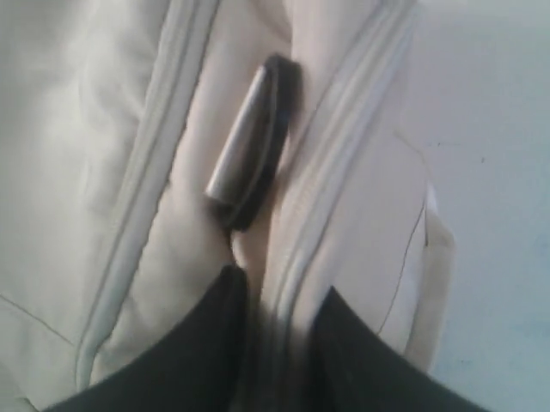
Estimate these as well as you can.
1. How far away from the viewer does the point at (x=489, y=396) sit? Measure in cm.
25 cm
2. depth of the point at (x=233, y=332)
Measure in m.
0.08 m
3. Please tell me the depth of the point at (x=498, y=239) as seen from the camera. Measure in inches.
11 in
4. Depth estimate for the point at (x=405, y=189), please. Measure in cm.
29 cm
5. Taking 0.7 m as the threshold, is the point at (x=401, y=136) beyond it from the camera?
No
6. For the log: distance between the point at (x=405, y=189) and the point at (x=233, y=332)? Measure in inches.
9 in
